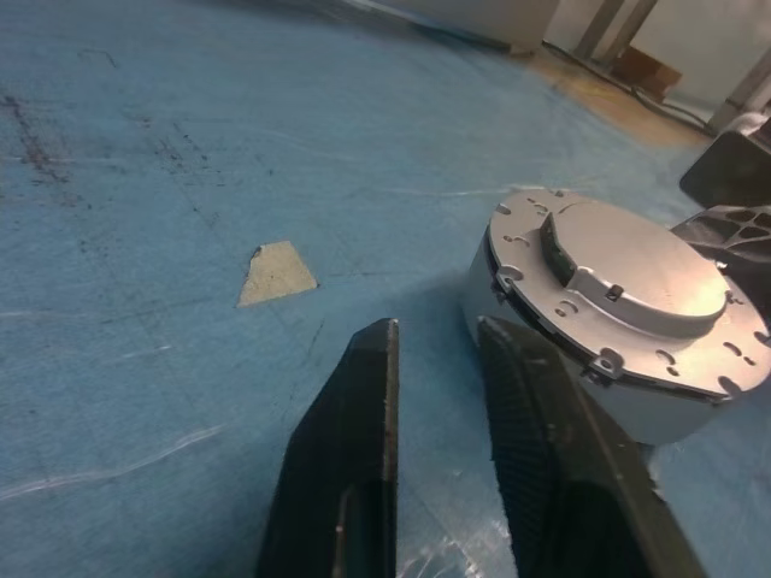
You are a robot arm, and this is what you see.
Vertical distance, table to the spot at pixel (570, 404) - 0.057 m
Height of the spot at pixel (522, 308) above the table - 0.030 m
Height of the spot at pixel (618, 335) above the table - 0.037 m
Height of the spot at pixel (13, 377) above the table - 0.000 m
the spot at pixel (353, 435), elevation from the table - 0.047 m
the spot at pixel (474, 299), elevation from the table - 0.015 m
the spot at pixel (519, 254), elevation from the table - 0.035 m
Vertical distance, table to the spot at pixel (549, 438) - 0.056 m
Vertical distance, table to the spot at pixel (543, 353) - 0.055 m
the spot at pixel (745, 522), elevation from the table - 0.000 m
